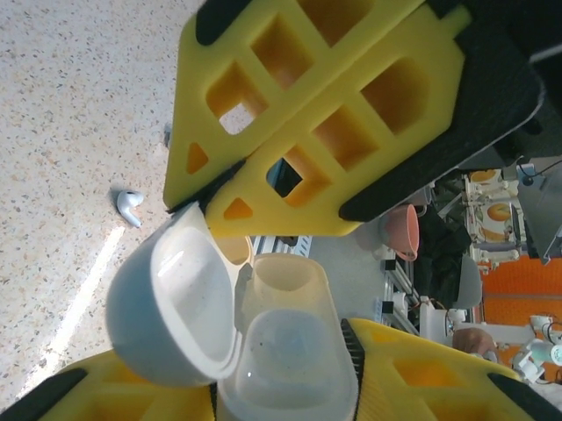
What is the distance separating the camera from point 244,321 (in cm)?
6.2

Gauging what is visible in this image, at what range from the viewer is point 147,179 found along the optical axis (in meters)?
0.31

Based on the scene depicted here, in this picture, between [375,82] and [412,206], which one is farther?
[412,206]

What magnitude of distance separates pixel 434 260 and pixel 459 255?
0.13 m

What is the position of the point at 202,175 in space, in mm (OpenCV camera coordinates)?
(-16, -7, 69)

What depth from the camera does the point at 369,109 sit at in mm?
60

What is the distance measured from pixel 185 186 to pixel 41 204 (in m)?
0.22

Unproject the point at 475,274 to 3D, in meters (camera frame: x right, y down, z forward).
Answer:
(0.912, 0.301, 1.591)

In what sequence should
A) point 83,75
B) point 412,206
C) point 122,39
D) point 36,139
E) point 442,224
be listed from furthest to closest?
point 442,224 > point 412,206 > point 122,39 > point 83,75 > point 36,139

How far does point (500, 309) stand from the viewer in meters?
3.14

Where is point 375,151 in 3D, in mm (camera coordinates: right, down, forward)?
(17, -11, 62)

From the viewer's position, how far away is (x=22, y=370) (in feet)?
0.71

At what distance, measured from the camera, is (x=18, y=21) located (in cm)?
23.4

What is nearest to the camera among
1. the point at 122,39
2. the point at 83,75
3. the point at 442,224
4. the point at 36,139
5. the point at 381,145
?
the point at 381,145

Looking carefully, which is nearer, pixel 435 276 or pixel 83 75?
pixel 83 75

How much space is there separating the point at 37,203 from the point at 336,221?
243 mm

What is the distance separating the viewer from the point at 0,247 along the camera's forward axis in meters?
0.21

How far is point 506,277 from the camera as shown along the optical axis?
3.14 m

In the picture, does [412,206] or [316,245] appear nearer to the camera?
[316,245]

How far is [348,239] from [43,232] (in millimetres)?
544

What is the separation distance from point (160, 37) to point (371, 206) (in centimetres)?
34.9

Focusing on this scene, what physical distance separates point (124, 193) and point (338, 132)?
0.821 feet

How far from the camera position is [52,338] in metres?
0.23
